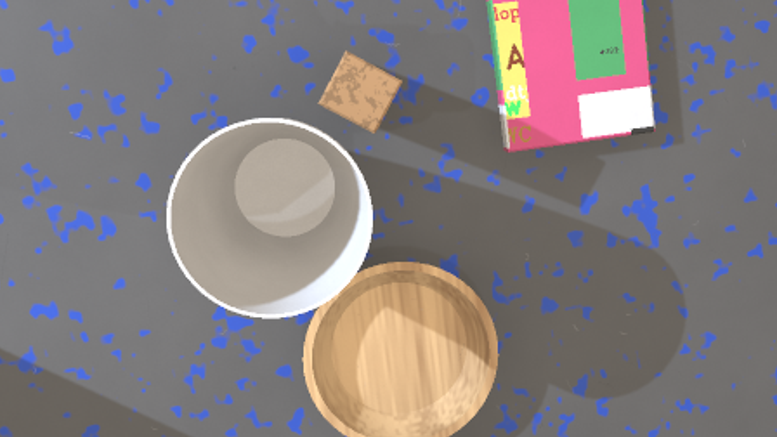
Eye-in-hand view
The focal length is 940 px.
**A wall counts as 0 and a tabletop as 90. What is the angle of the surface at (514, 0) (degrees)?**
Approximately 90 deg

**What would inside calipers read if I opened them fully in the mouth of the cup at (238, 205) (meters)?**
Approximately 0.05 meters

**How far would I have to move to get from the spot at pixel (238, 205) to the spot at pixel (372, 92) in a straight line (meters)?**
Approximately 0.08 meters

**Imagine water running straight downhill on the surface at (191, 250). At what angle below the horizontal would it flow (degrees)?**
Approximately 86 deg

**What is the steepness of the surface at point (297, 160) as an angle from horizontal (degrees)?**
Approximately 0 deg

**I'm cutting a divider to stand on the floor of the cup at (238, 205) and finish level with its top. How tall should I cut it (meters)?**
Approximately 0.07 meters

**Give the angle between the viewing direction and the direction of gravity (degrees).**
Approximately 9 deg

